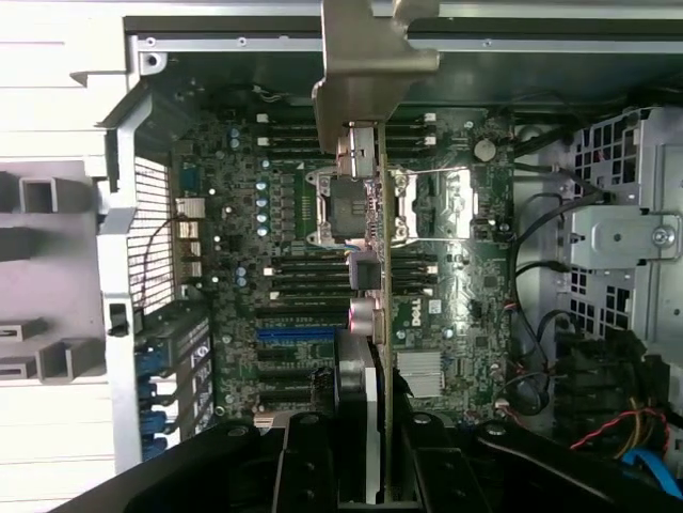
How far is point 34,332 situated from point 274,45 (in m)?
0.352

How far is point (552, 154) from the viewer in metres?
0.407

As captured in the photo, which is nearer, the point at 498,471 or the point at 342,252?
the point at 498,471

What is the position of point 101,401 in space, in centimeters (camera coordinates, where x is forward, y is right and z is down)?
(41.6, -23.8, 14.0)

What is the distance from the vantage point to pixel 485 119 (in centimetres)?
38.5

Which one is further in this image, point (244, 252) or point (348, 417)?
point (244, 252)

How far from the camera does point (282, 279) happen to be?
1.269ft

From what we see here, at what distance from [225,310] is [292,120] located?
7.26 inches

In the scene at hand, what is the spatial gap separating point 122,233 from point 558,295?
388mm

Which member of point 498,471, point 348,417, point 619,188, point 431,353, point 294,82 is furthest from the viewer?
point 431,353

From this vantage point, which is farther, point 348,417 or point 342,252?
point 342,252

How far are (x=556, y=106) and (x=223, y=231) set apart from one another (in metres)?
0.326

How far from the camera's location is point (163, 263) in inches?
12.93

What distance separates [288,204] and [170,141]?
0.112 metres

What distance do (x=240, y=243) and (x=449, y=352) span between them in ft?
0.731

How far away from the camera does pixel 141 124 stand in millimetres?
247

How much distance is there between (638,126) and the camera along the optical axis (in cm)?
31.5

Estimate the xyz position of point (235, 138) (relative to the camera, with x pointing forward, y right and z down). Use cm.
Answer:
(37.6, -9.4, -11.0)

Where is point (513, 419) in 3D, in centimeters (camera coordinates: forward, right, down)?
(40.7, 16.9, 15.4)

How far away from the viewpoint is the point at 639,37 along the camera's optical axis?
0.238 m

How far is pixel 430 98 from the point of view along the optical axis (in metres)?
0.366

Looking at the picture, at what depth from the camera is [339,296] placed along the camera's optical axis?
15.42 inches

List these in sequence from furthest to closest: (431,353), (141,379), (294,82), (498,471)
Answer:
(431,353), (294,82), (141,379), (498,471)
